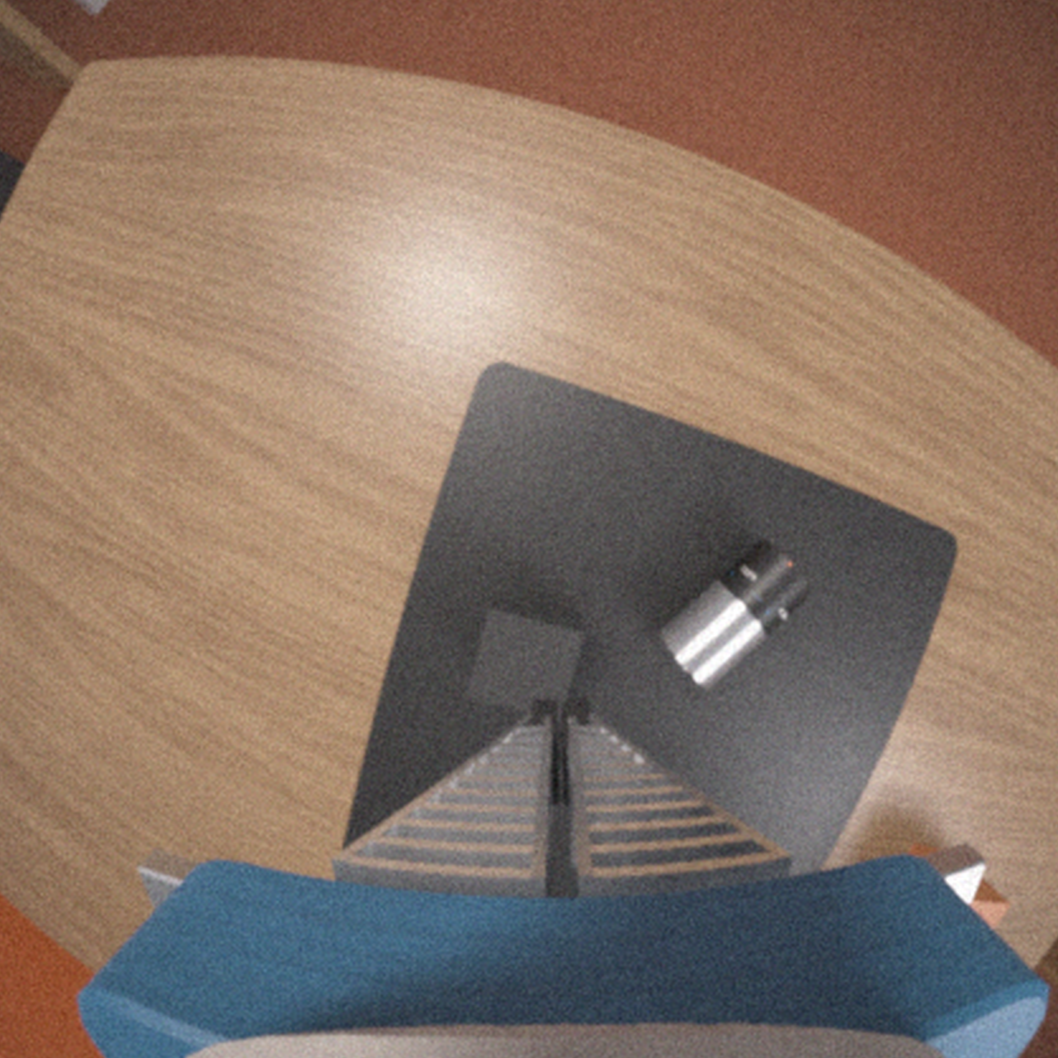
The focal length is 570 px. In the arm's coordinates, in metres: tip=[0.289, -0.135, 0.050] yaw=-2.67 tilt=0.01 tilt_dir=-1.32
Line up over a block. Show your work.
Block: pixel (526, 653)
Spot straight below the gripper: (559, 648)
Offset right in the image: about -0.012 m
Offset up in the image: about -0.002 m
Image right, in the arm's axes = (cos(yaw), sin(yaw)) = (cos(-2.67), sin(-2.67)) = (-0.891, -0.454)
Image up, in the arm's axes = (-sin(yaw), cos(yaw)) = (0.454, -0.891)
Move = offset right * image right + offset up * image up = -0.012 * (-0.891, -0.454) + (-0.002) * (0.454, -0.891) = (0.010, 0.007) m
Goal = tip + move = (0.289, -0.135) + (0.010, 0.007) = (0.299, -0.128) m
Length of the move = sqrt(0.010^2 + 0.007^2) = 0.012 m
Lined up to begin with (within 0.02 m)? 0.012 < 0.02, so yes
